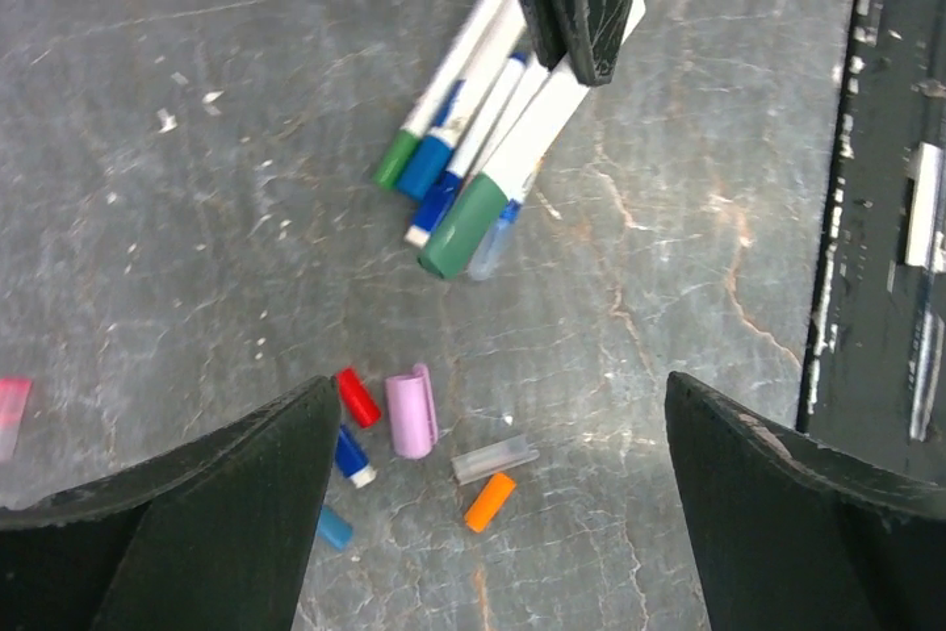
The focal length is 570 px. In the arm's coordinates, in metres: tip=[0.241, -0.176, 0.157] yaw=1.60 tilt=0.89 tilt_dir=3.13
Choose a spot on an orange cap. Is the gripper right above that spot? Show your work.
Orange cap: pixel (501, 485)
Where the gripper would land: (489, 354)
Offset right in the picture ≈ 0.005 m
Offset up in the picture ≈ -0.067 m
Picture right, in the arm's axes = (cos(yaw), sin(yaw)) = (cos(1.60), sin(1.60)) = (-0.029, 1.000)
Picture up, in the arm's axes = (-sin(yaw), cos(yaw)) = (-1.000, -0.029)
Move = offset right * picture right + offset up * picture up = 0.005 * (-0.029, 1.000) + (-0.067) * (-1.000, -0.029) = (0.067, 0.007) m
Target = tip + move = (0.241, -0.176) + (0.067, 0.007) = (0.308, -0.169) m
Length of the move = sqrt(0.067^2 + 0.007^2) = 0.067 m
Lined up (within 0.02 m)? 0.067 >= 0.02, so no
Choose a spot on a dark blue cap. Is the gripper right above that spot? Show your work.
Dark blue cap: pixel (427, 163)
Where the gripper would land: (489, 354)
Offset right in the picture ≈ -0.030 m
Offset up in the picture ≈ 0.095 m
Picture right, in the arm's axes = (cos(yaw), sin(yaw)) = (cos(1.60), sin(1.60)) = (-0.029, 1.000)
Picture up, in the arm's axes = (-sin(yaw), cos(yaw)) = (-1.000, -0.029)
Move = offset right * picture right + offset up * picture up = -0.030 * (-0.029, 1.000) + 0.095 * (-1.000, -0.029) = (-0.094, -0.033) m
Target = tip + move = (0.241, -0.176) + (-0.094, -0.033) = (0.147, -0.209) m
Length of the move = sqrt((-0.094)^2 + (-0.033)^2) = 0.100 m
Lined up (within 0.02 m)? 0.100 >= 0.02, so no
